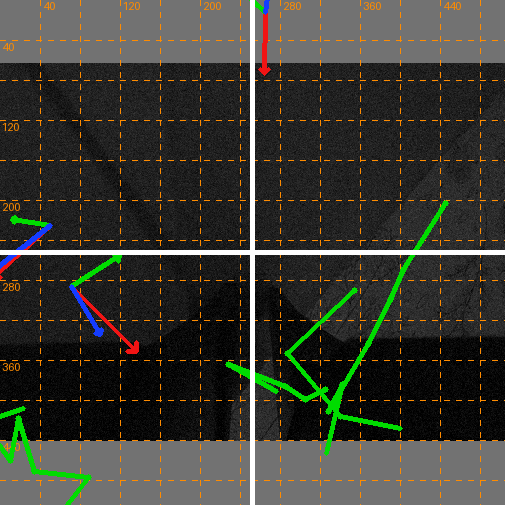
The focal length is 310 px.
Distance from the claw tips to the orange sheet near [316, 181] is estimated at 0.064 m.
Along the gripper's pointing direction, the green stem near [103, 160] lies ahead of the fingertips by 0.037 m.
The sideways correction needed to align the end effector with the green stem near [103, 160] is 0.067 m to the left.
